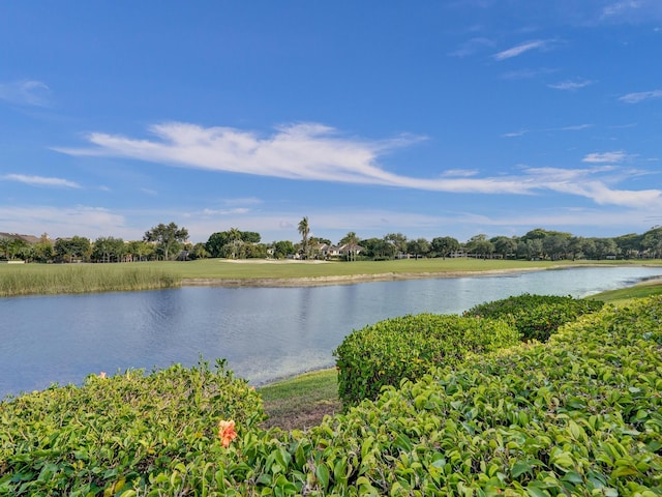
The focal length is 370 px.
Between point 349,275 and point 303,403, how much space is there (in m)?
41.5

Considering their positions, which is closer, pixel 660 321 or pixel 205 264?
pixel 660 321

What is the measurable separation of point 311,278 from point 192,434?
43.3 metres

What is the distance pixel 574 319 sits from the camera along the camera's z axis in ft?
21.6

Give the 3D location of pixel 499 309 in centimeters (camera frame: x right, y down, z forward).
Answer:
(361, 130, 802)

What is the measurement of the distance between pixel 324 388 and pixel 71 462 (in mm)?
6926

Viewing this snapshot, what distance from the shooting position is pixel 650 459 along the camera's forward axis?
1554mm

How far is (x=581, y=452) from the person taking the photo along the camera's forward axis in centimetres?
168

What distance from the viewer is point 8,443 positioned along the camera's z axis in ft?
7.45

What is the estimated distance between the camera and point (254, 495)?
5.09ft

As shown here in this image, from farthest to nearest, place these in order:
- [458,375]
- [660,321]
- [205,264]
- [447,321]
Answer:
[205,264]
[447,321]
[660,321]
[458,375]

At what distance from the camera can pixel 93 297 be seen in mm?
29703

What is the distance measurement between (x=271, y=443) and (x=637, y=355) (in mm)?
2786

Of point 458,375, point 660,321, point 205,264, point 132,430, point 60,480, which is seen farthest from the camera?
point 205,264

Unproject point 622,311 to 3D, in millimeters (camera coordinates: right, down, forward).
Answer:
(3841, 825, 4922)

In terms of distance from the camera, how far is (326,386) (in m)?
8.76

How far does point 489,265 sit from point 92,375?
252 feet

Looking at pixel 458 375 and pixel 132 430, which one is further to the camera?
pixel 458 375

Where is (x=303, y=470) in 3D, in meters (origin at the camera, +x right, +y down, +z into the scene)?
(-0.13, 1.03, 1.73)

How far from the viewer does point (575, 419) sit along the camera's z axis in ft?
6.53

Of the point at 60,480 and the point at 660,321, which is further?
the point at 660,321

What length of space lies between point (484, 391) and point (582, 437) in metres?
0.66

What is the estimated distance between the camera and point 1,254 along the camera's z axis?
260 feet
